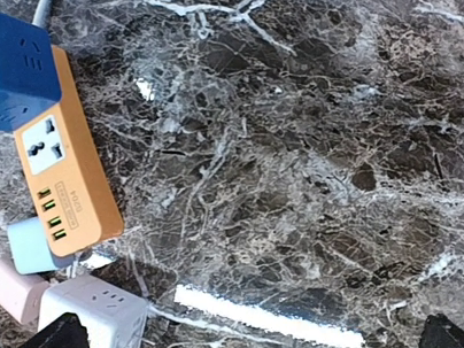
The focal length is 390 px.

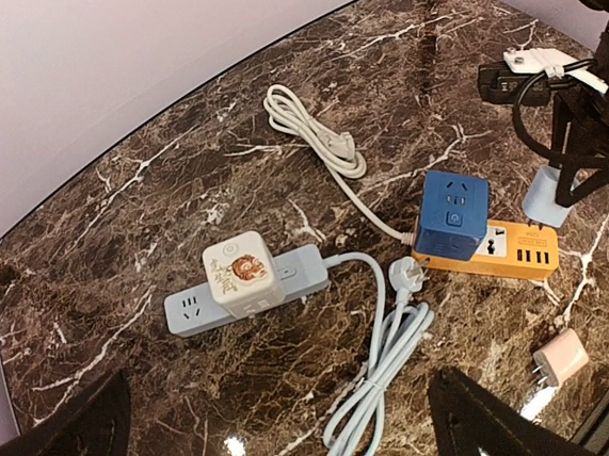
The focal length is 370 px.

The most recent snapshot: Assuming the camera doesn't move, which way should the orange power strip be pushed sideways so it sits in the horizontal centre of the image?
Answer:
left
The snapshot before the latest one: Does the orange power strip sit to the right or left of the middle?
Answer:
left
